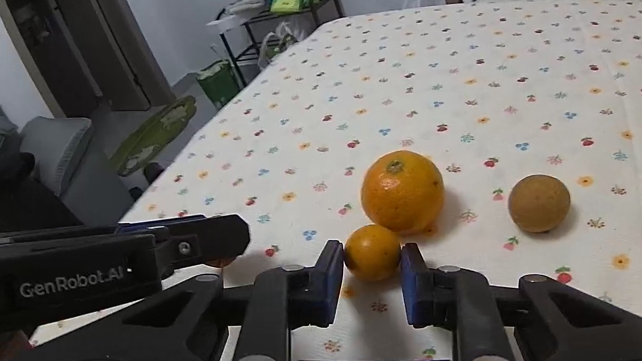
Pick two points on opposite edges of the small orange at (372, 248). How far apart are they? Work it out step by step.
Real size ≈ 2.1 cm
Opposite edges: (372, 224), (372, 282)
Apparent size = 282 - 224 = 58 px
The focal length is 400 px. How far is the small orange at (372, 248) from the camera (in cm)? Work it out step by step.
Depth = focal length * real size / apparent size = 400 * 2.1 / 58 = 14.5 cm
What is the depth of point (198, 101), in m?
2.31
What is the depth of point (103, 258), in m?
0.09
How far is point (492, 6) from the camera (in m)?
0.39
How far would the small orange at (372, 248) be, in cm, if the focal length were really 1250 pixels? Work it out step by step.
Depth = focal length * real size / apparent size = 1250 * 2.1 / 58 = 45.3 cm
